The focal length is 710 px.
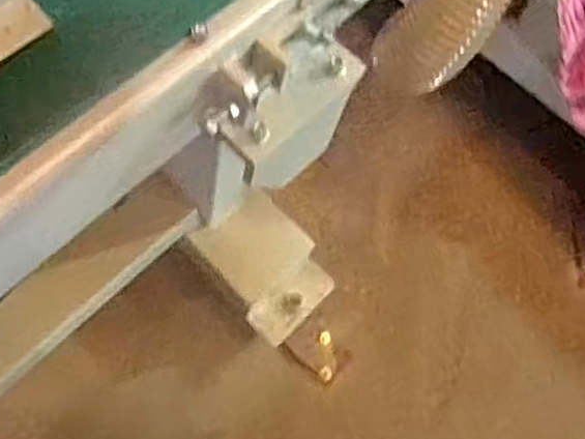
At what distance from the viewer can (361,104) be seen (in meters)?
1.488

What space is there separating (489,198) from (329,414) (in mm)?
536

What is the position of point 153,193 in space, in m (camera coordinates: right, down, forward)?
(-0.226, -0.046, 1.147)

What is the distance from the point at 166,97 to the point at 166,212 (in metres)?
0.641

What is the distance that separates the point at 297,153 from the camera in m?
0.786

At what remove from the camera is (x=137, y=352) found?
1.257 meters

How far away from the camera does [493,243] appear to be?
58.72 inches

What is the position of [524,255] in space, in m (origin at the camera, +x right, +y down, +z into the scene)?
(0.446, 0.058, 1.466)

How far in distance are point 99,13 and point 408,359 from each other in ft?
3.280

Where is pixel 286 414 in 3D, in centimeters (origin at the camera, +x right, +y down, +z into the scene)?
(-1.7, 32.3, 130.2)

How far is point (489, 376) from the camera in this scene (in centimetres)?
140.5

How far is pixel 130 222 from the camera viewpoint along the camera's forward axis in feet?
3.760

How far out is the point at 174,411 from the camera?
1.263 meters

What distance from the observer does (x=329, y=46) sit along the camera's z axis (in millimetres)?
707

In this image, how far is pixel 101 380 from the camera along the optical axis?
125.1 cm
